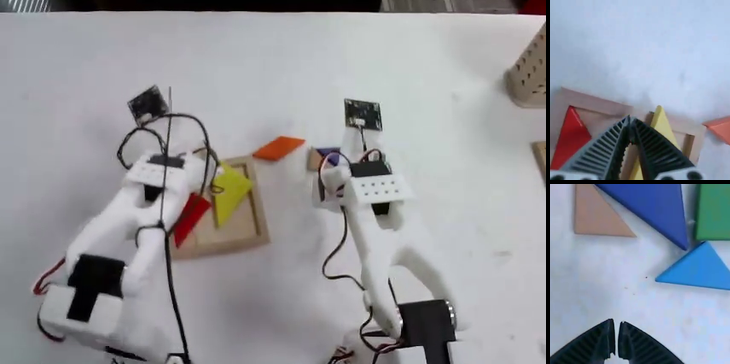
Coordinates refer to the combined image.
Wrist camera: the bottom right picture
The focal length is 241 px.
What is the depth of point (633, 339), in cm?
11.3
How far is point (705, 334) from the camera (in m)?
0.15
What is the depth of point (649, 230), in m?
0.14
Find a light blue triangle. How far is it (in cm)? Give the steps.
Location: (701, 270)
Endpoints: (699, 286), (704, 242)
Size in the image = √((704 - 699)² + (286 - 242)²) = 44 px
Actual size ≈ 2.4 cm
Depth = focal length · actual size / size in the image = 241 · 2.4 / 44 = 13.1 cm
